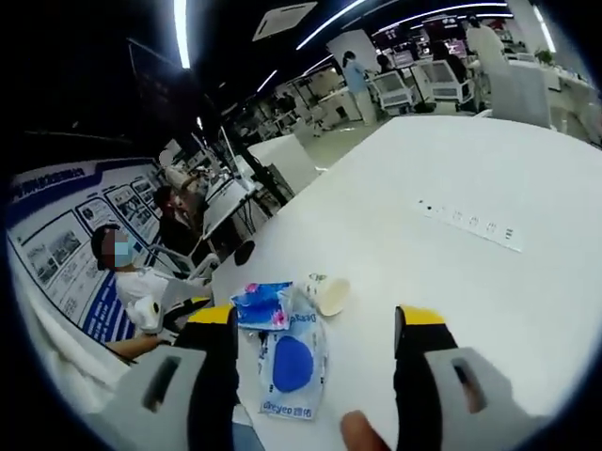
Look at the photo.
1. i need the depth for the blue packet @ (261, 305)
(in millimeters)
341 millimeters
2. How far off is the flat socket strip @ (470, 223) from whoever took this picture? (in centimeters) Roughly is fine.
30 centimeters
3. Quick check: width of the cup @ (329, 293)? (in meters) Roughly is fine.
0.07 meters
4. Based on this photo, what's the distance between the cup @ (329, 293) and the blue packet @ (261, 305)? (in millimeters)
132 millimeters
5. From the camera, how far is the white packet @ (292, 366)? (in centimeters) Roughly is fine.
27 centimeters
